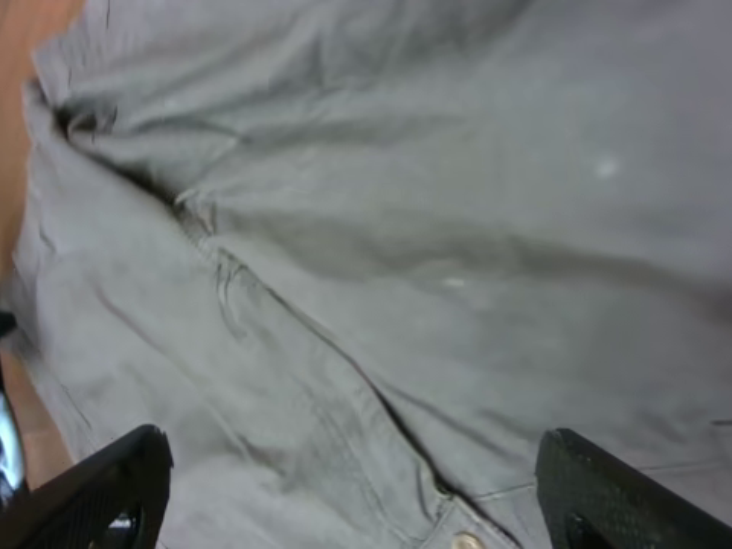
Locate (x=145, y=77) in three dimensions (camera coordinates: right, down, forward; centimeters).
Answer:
(-15.0, -13.5, 33.1)

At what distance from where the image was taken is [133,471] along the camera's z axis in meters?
0.08

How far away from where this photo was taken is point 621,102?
0.18 meters

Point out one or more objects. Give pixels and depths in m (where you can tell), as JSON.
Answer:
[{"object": "button", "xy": [461, 540]}, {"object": "grey cloth", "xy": [449, 199], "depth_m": 0.219}]

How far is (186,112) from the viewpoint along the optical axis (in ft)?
1.02

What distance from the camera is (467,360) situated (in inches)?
8.92

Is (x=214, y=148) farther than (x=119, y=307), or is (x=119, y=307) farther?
(x=119, y=307)

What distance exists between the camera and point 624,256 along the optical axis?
18.3cm

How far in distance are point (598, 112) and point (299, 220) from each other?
0.15 m

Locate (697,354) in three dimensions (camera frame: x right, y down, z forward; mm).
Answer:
(116, 28, 175)

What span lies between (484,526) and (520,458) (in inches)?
1.71

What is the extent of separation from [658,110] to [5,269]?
0.61 m

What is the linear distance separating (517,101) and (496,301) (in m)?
0.08

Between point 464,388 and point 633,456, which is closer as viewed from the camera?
point 633,456

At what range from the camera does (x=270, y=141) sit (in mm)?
274

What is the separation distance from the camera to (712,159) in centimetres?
16.4

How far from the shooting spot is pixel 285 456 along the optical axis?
30.6cm

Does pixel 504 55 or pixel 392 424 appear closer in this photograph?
pixel 504 55
